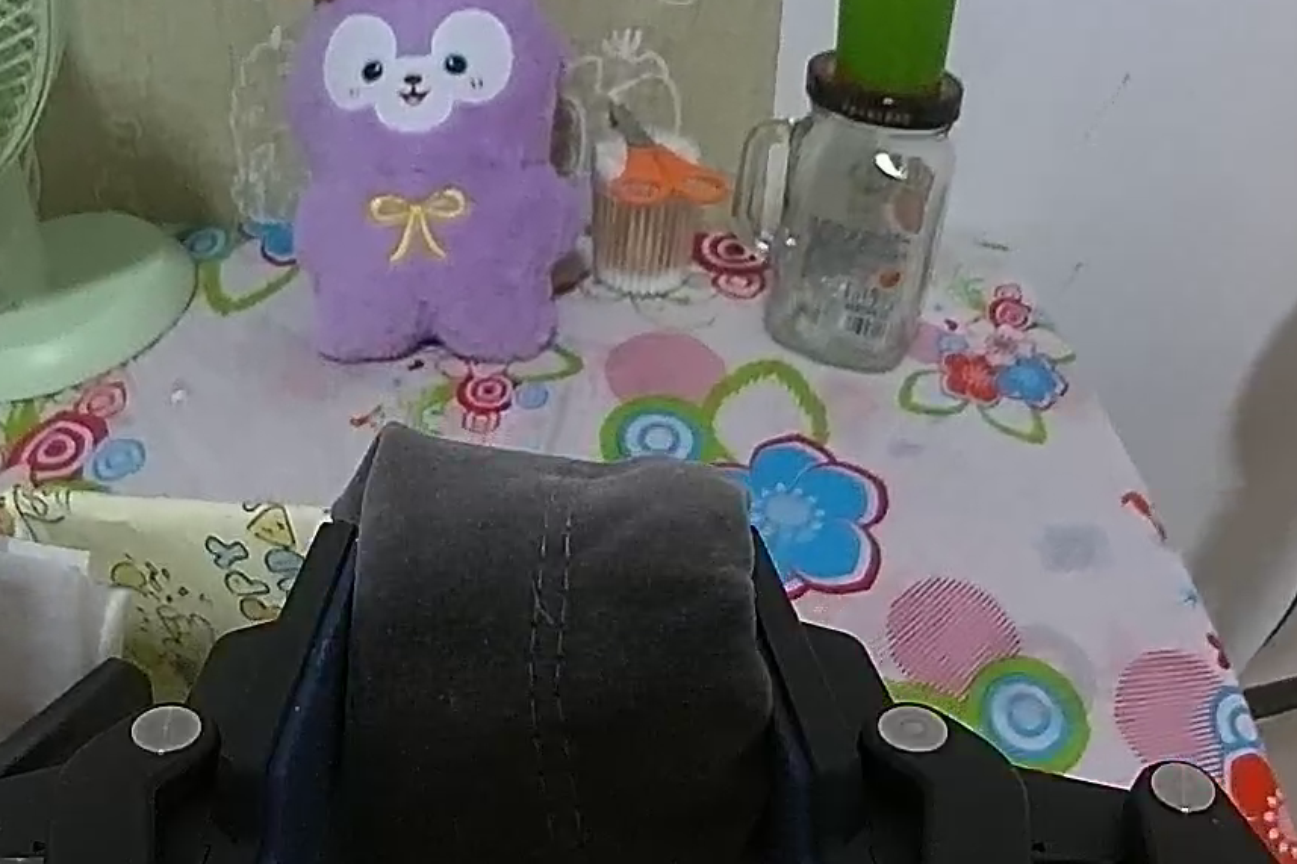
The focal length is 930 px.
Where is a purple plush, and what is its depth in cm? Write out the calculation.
Pixel: (438, 217)
Edge pixels: (302, 150), (551, 134)
Span in pixels = √((551 − 302)² + (150 − 134)²) = 250 px
Physical span ≈ 12.0 cm
Distance from the camera = focal length × physical span / span in pixels = 930 × 12.0 / 250 = 44.6 cm
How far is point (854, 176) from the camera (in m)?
0.39
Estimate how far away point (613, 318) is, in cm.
47.7
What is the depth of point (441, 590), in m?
0.10
